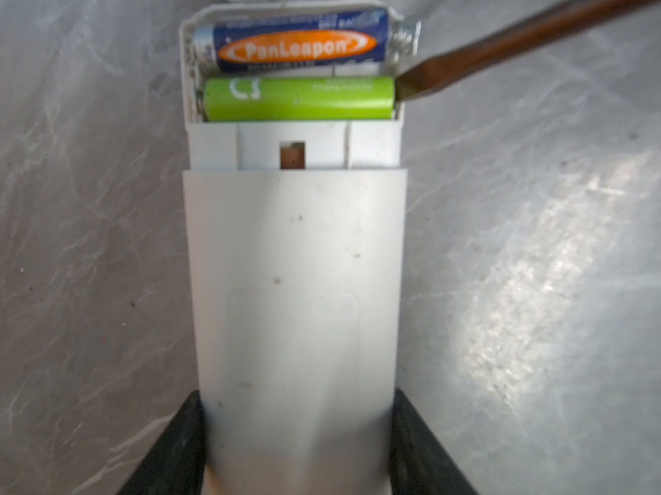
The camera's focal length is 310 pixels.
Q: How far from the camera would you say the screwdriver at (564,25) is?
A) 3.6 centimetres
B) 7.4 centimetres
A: B)
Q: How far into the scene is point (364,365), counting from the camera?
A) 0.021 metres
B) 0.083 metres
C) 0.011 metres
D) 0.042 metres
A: B)
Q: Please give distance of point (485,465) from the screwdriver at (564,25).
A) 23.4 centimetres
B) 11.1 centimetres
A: B)
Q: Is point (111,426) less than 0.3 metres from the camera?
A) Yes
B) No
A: A)
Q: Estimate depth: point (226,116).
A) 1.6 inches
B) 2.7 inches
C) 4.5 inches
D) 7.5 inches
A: B)
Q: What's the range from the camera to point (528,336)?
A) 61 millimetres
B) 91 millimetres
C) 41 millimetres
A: B)
